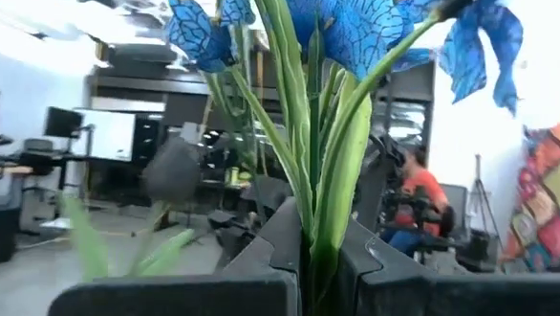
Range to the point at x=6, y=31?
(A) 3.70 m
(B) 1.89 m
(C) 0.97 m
A
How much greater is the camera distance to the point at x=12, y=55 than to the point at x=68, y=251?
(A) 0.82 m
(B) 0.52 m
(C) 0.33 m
B
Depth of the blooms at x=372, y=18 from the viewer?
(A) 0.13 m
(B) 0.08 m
B
